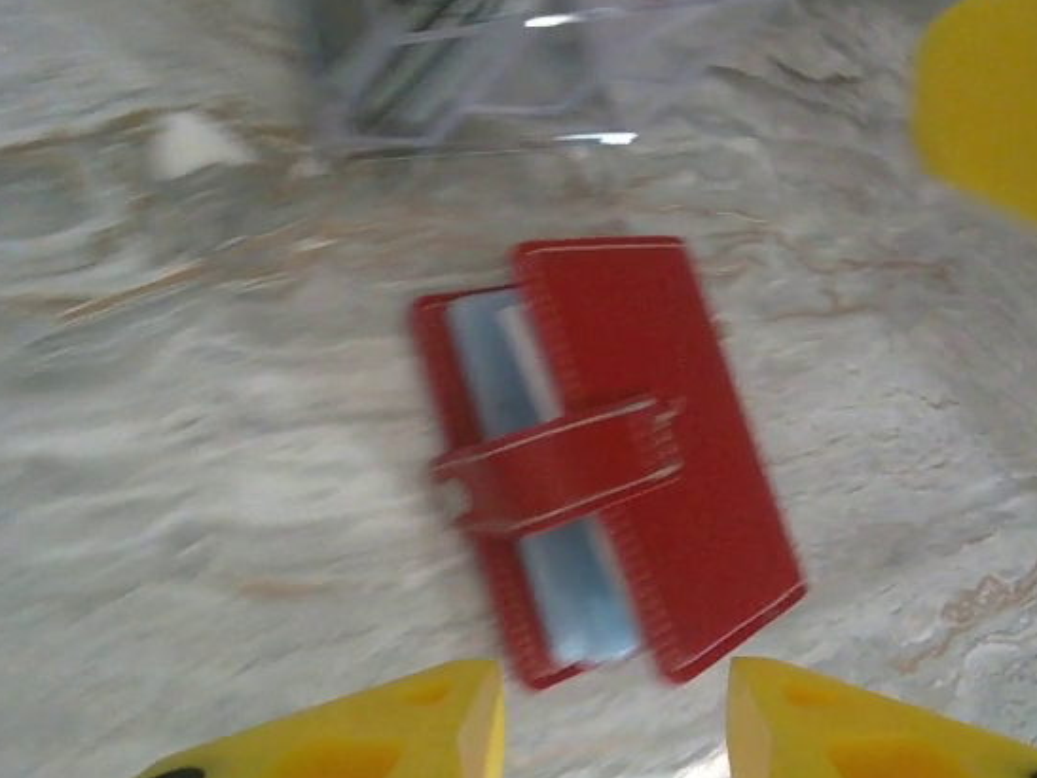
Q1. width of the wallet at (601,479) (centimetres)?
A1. 8.1 cm

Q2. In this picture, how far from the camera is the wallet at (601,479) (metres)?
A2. 0.162 m

